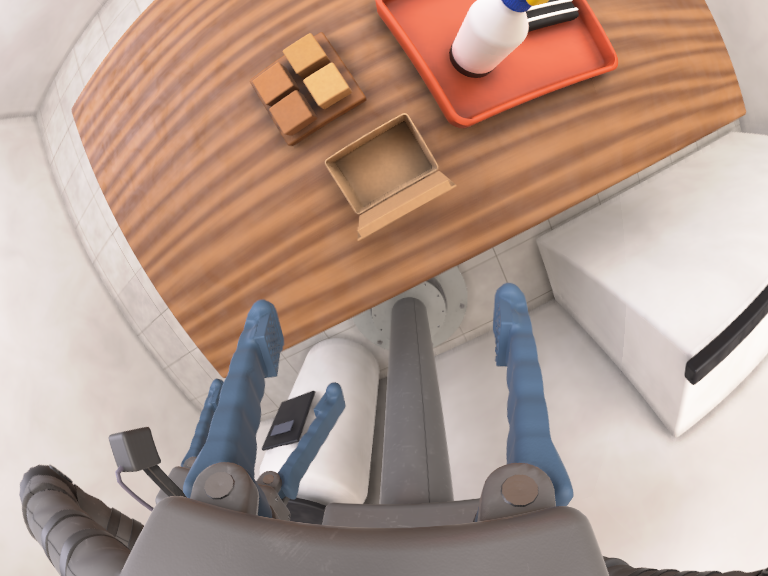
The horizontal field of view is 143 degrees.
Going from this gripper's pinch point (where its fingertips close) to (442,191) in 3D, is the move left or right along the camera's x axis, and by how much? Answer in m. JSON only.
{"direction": "right", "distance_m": 0.062}

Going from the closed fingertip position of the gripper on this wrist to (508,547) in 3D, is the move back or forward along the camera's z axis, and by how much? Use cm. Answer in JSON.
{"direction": "back", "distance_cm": 13.9}

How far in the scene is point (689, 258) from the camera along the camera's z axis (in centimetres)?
58.3

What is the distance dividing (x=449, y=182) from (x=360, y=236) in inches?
4.64

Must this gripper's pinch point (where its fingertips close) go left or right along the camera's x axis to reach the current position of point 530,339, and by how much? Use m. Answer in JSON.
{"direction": "right", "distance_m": 0.061}

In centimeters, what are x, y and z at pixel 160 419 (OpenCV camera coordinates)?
(-145.1, 85.4, 150.5)

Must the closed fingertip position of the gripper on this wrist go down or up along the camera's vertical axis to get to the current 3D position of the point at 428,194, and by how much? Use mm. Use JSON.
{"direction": "up", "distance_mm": 116}

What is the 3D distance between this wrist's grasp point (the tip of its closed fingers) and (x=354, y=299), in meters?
0.371

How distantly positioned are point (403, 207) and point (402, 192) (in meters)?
0.079

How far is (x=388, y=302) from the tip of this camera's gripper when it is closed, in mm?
1098

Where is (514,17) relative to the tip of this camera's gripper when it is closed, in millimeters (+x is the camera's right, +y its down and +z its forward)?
(130, -286, 27)

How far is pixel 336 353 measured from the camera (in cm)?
139.2

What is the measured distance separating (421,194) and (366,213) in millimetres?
108

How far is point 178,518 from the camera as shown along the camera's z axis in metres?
0.043

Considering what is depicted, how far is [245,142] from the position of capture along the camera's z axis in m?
0.441

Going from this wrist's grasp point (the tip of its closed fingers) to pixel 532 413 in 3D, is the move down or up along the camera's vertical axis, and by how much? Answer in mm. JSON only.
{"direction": "down", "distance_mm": 23}

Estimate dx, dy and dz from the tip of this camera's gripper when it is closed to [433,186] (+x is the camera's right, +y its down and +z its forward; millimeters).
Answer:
(53, -125, 139)

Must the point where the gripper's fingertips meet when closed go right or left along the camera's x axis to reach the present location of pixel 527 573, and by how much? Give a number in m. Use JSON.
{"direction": "right", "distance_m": 0.024}

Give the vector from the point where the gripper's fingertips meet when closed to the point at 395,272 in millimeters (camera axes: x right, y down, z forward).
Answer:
(19, -42, 344)

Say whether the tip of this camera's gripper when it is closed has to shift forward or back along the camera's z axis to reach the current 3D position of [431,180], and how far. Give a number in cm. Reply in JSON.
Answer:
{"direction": "forward", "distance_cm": 19.2}
